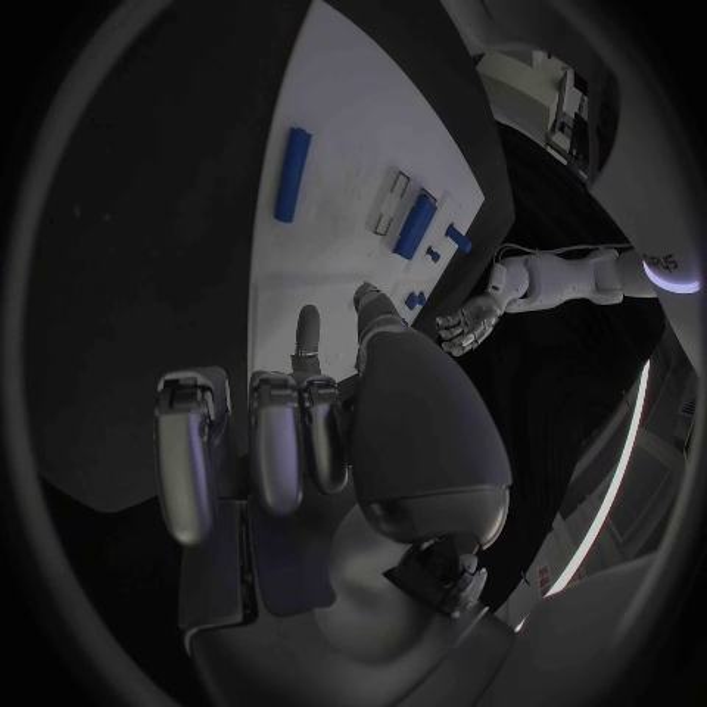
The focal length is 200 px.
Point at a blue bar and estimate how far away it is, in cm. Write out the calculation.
Location: (420, 214)
Opposite edges: (400, 255), (429, 198)
Size in pixels = √((429 − 400)² + (255 − 198)²) = 64 px
Real size ≈ 6.2 cm
Depth = focal length × real size / size in pixels = 200 × 6.2 / 64 = 19.4 cm
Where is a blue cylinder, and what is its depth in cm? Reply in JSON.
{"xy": [298, 146], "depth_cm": 9.3}
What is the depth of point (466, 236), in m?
0.352
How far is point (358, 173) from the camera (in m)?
0.145
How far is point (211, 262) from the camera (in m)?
0.121
